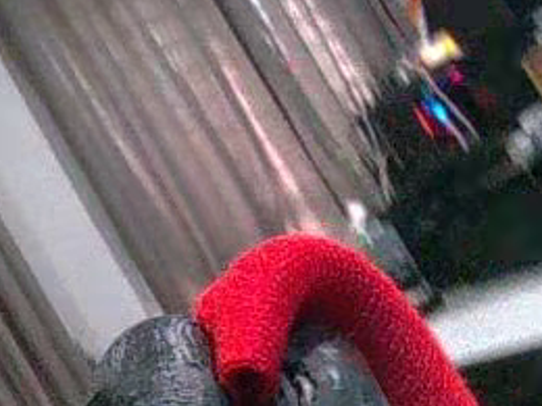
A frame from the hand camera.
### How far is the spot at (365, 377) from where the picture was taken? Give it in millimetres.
79 millimetres

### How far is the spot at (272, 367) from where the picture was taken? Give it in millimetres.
77 millimetres

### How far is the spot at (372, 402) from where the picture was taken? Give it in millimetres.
75 millimetres

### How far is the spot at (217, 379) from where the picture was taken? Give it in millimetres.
75 millimetres

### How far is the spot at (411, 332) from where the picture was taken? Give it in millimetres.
106 millimetres

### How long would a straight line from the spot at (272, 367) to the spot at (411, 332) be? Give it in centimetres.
3.3 centimetres

